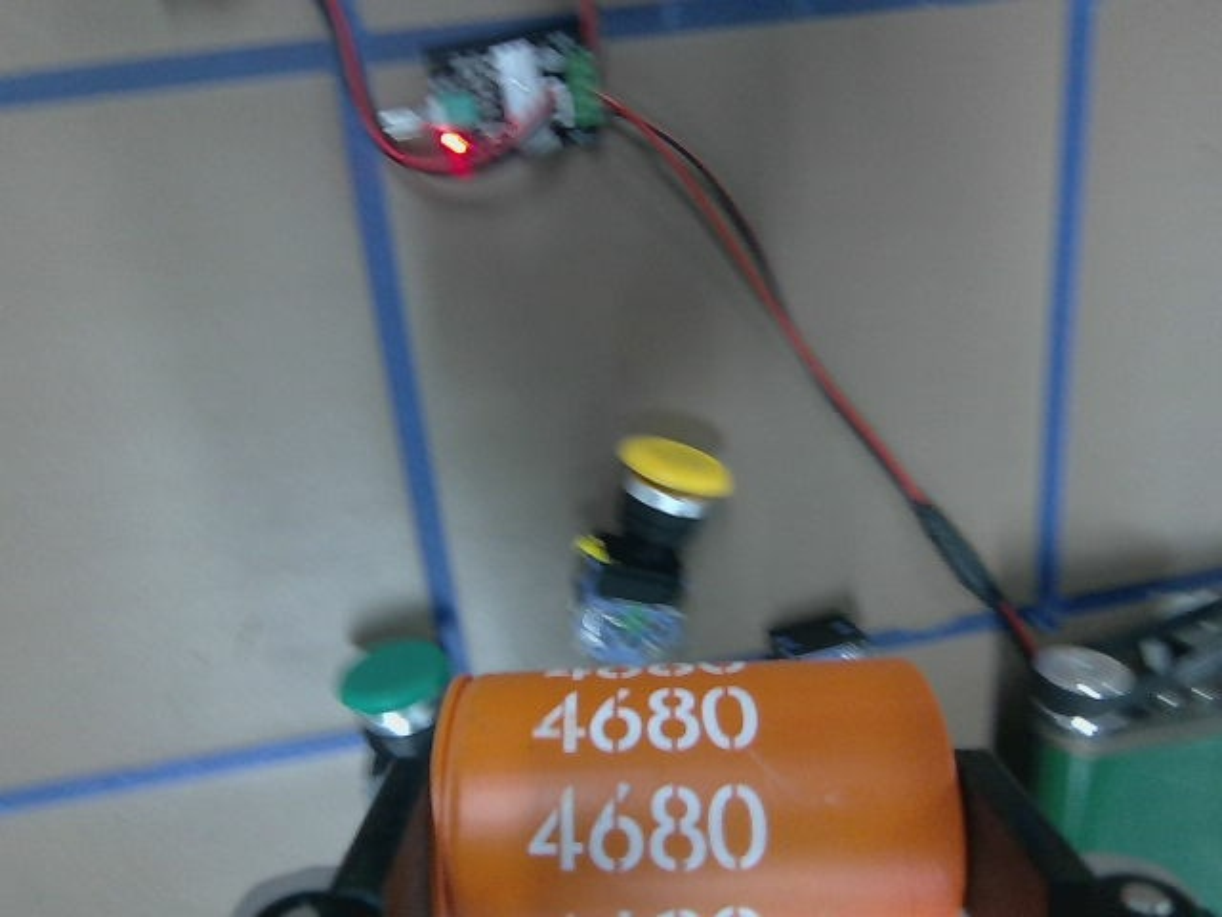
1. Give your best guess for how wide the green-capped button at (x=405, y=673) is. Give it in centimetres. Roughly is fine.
4 centimetres
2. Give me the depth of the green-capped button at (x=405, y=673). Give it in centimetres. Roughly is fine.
31 centimetres
